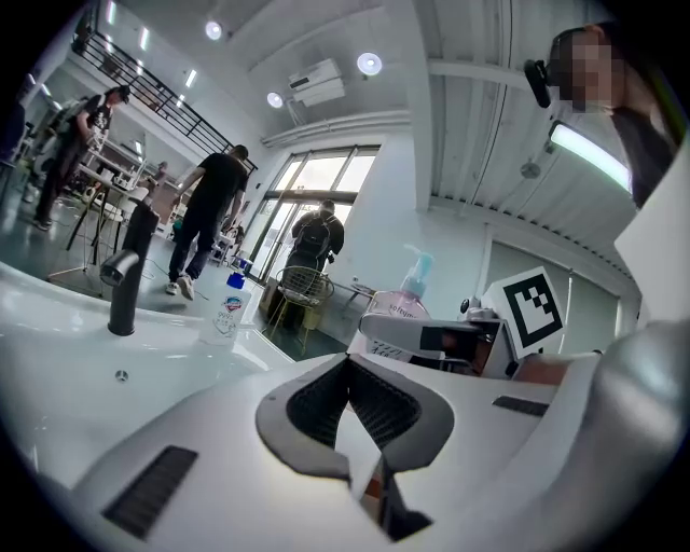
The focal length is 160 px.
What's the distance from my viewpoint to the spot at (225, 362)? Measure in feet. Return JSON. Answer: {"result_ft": 0.7}
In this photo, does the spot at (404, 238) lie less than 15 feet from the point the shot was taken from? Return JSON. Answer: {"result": true}
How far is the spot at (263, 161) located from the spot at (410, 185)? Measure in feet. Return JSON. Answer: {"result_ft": 17.9}
